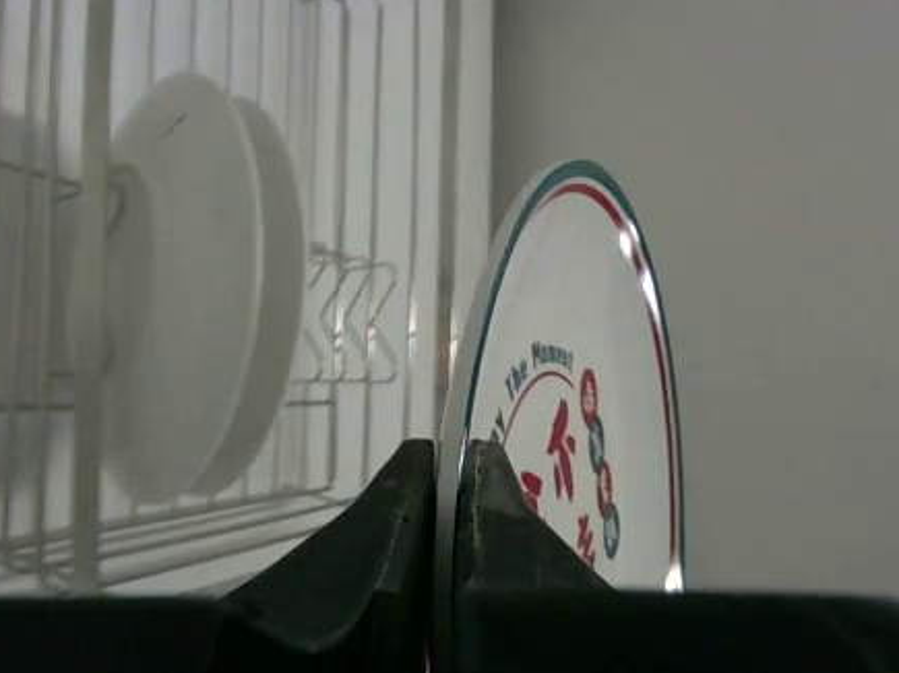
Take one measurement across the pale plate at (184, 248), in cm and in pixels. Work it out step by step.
Real span ~ 16.0 cm
Opposite edges: (181, 492), (187, 73)
Span in pixels = sqrt((187 - 181)**2 + (492 - 73)**2) = 419 px
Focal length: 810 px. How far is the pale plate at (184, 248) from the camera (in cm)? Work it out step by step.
Depth = focal length * real span / span in pixels = 810 * 16.0 / 419 = 30.9 cm
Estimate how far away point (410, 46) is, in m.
0.717
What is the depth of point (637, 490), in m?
0.246
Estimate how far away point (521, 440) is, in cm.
18.2
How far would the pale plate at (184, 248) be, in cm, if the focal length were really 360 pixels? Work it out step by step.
Depth = focal length * real span / span in pixels = 360 * 16.0 / 419 = 13.7 cm
